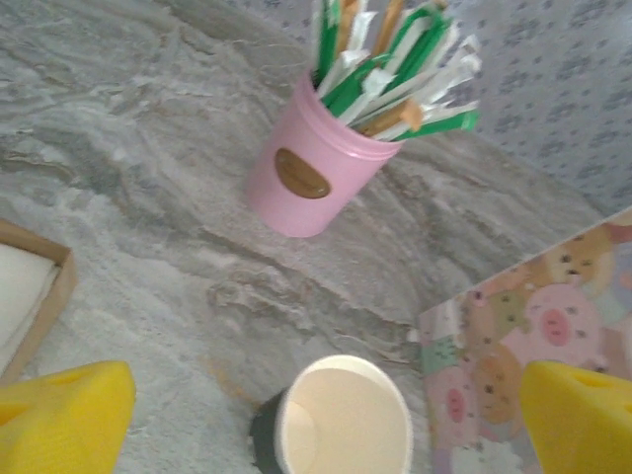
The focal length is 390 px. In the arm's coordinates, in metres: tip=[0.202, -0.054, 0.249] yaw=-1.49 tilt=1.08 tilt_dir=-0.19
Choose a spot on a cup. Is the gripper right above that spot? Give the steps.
Cup: pixel (341, 420)
Where the gripper would land: (174, 449)
Offset right in the image ≈ 0.112 m
Offset up in the image ≈ 0.022 m
Image right, in the arm's axes = (cos(yaw), sin(yaw)) = (cos(-1.49), sin(-1.49)) = (0.081, -0.997)
Image up, in the arm's axes = (-sin(yaw), cos(yaw)) = (0.997, 0.081)
Move = offset right × image right + offset up × image up = 0.112 × (0.081, -0.997) + 0.022 × (0.997, 0.081) = (0.031, -0.110) m
Goal = tip + move = (0.202, -0.054) + (0.031, -0.110) = (0.233, -0.164) m
Distance to move = √(0.031² + (-0.110)²) = 0.114 m
Lined up (within 0.02 m)? 0.114 ≥ 0.02, so no
